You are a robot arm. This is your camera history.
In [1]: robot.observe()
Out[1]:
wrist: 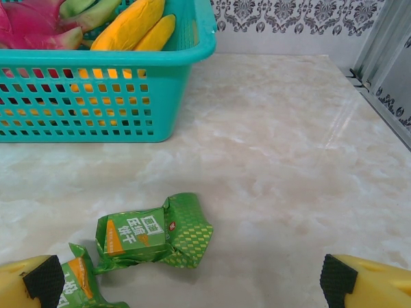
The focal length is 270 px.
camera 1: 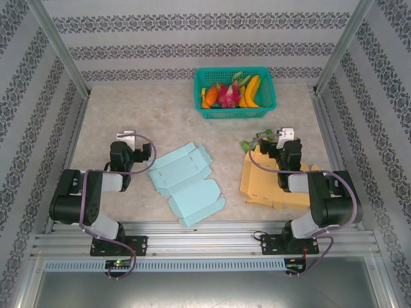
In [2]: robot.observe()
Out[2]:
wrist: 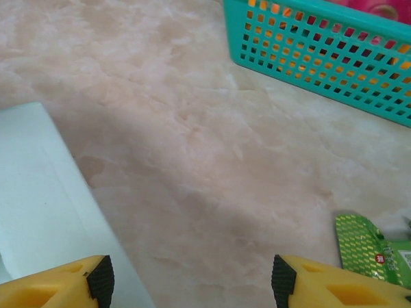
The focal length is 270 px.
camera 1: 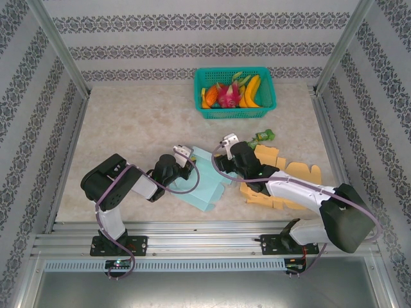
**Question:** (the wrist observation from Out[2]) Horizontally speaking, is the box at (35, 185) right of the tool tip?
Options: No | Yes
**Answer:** No

